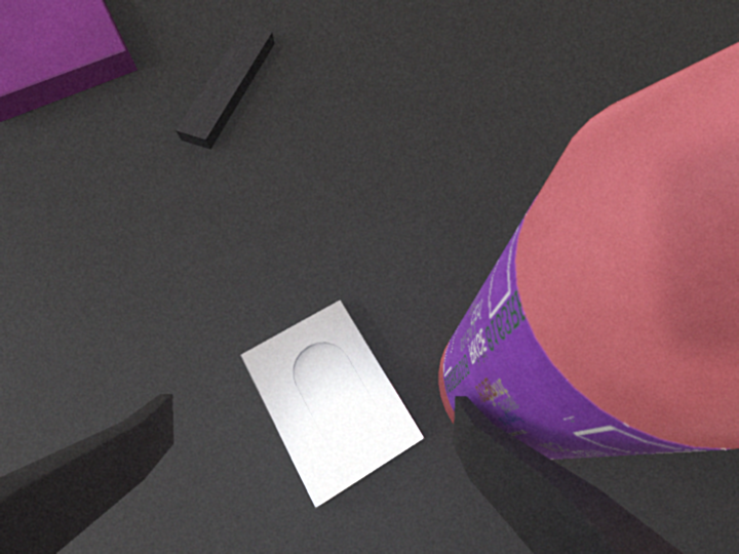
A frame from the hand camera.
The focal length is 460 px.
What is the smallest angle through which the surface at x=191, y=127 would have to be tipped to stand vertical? around 90°
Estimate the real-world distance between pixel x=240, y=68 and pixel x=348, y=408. around 202 millimeters
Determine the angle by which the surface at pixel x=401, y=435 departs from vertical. around 90°
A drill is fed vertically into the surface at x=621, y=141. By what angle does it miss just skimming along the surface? around 26°
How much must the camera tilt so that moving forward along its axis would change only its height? around 23°
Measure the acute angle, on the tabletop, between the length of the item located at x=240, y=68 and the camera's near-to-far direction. around 21°
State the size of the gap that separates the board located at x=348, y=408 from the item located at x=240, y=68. around 117 millimeters
